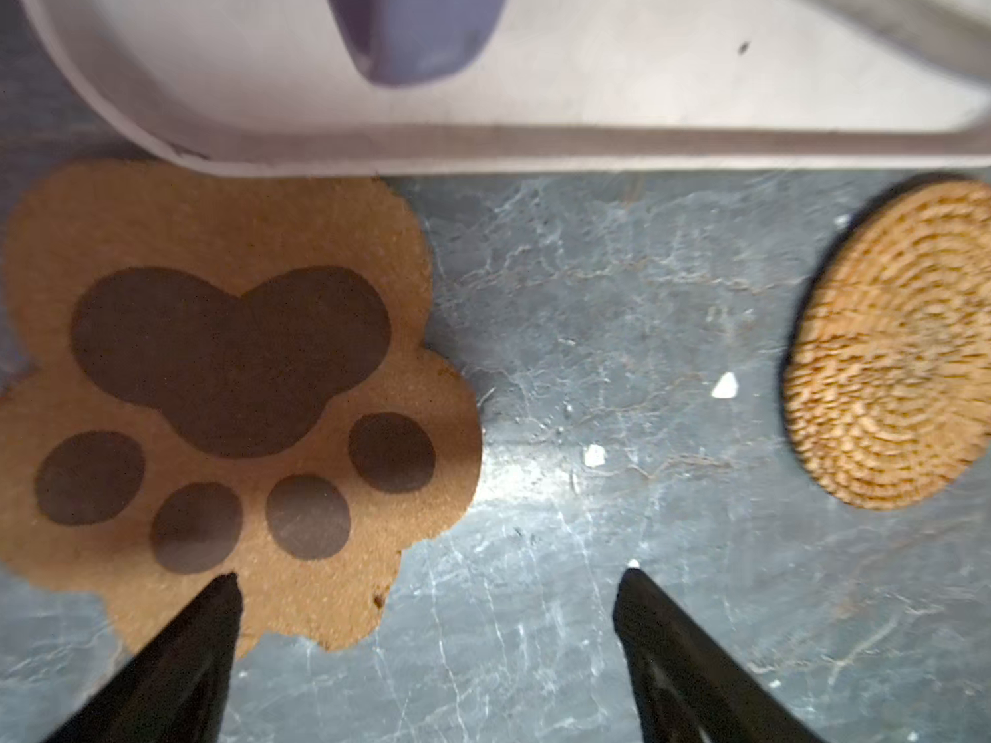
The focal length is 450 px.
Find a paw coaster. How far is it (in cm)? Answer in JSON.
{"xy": [222, 401], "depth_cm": 10.9}
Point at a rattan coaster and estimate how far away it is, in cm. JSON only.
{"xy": [914, 346], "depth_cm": 15.1}
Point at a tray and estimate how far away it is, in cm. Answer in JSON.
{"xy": [485, 159], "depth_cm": 9.9}
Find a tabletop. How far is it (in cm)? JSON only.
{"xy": [590, 372], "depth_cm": 13.3}
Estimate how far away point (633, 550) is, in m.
0.151
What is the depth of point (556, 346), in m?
0.129
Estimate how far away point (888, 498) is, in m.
0.163
